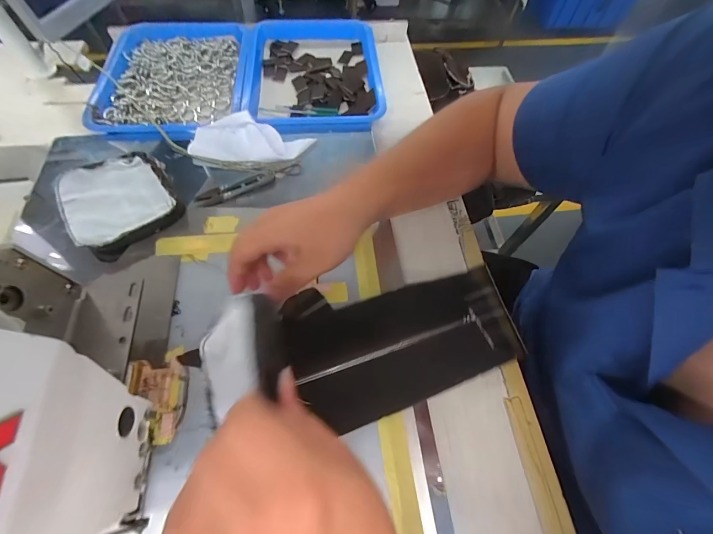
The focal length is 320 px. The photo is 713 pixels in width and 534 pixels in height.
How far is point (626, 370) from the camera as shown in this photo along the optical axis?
0.839 ft

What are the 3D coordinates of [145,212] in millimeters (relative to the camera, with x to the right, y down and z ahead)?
(-257, -67, 391)

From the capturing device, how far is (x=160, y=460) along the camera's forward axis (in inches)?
11.28

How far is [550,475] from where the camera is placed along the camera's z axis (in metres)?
0.313

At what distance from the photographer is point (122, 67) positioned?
0.535 metres

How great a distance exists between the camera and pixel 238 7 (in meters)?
2.111

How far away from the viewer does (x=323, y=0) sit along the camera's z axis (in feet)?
6.997

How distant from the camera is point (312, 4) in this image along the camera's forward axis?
6.946 feet

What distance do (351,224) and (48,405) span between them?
0.228 meters

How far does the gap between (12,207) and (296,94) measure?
16.72 inches

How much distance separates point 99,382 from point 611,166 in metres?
0.368

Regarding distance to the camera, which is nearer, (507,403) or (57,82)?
(507,403)

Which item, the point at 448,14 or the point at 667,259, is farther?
the point at 448,14

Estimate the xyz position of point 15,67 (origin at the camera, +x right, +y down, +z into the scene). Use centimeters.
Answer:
(-55.8, -32.7, 52.6)

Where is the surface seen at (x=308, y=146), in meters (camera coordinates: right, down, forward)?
(-0.070, -0.174, 0.463)

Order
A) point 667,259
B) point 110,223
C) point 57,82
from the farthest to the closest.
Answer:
1. point 57,82
2. point 110,223
3. point 667,259

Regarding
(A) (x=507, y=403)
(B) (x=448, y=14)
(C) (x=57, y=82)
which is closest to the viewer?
(A) (x=507, y=403)

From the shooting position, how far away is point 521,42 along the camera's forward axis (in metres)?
1.980

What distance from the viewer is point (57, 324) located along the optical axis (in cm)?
27.7

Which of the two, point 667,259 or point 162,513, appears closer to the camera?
point 667,259

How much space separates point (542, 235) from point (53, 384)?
1048mm

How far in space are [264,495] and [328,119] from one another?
0.480 m

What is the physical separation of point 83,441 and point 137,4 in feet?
8.480
